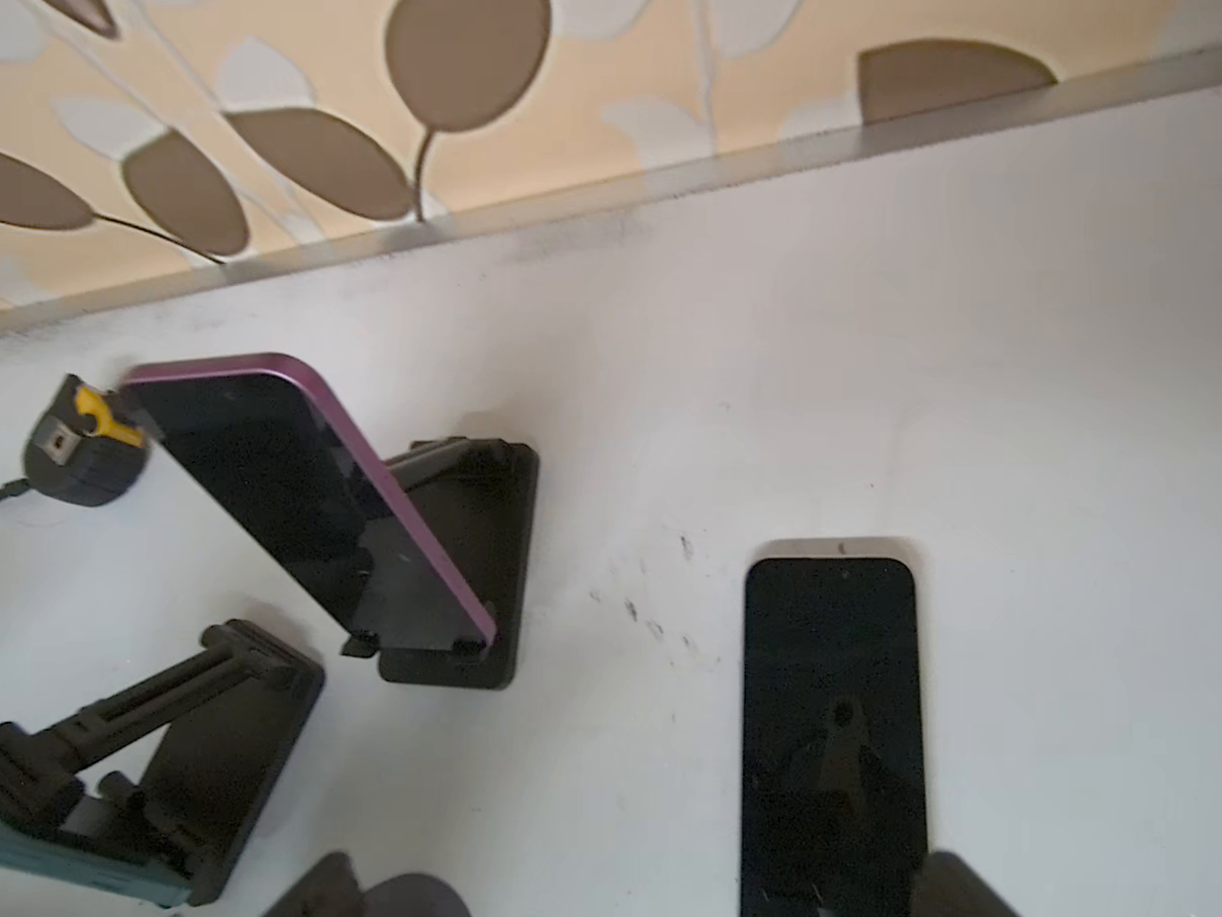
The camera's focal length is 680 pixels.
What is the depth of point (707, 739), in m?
0.290
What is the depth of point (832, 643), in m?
0.280
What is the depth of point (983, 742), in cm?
26.3
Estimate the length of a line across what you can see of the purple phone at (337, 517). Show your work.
True size ≈ 14.4 cm
Opposite edges: (195, 360), (456, 647)
Size in pixels = √((456 - 195)² + (647 - 360)²) = 388 px
